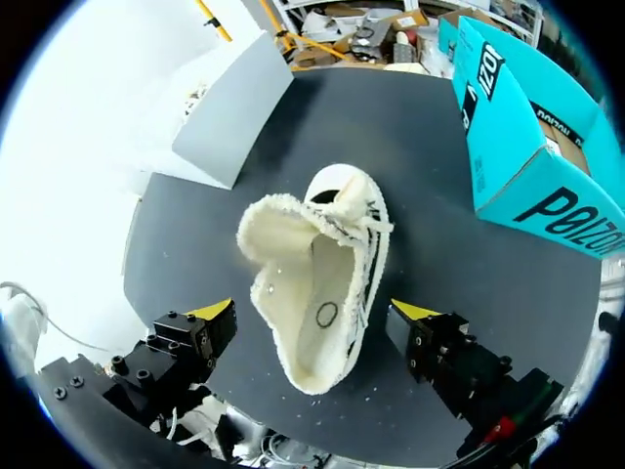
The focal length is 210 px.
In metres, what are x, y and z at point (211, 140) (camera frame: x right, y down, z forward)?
(-0.151, -0.136, 0.259)

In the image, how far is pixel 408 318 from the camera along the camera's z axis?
0.084 m

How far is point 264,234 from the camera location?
146 mm

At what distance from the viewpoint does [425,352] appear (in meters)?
0.065

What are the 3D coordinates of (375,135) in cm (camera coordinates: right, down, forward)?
(9.2, -14.2, 27.2)

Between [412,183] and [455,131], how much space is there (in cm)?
12.7

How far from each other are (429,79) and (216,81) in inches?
14.61

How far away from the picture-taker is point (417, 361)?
6.9 cm

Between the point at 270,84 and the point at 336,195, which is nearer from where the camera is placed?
the point at 336,195

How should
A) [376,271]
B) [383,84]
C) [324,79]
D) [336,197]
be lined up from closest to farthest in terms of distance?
[336,197], [376,271], [383,84], [324,79]

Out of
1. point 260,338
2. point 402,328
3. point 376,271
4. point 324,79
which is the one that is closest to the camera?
point 402,328

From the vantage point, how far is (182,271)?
0.333 meters

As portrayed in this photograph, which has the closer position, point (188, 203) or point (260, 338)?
point (260, 338)

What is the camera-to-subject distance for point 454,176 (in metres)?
0.222

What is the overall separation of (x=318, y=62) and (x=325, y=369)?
6.901 ft

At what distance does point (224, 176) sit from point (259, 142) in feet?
0.299

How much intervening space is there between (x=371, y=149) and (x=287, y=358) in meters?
0.284

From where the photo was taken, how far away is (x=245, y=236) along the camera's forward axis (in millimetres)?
137

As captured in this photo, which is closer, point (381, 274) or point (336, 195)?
point (336, 195)

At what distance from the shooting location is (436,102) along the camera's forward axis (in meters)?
0.253

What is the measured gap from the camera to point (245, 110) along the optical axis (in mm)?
294

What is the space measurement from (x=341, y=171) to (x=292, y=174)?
110 mm

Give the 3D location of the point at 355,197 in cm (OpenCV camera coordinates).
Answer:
(3.7, -3.0, 17.7)
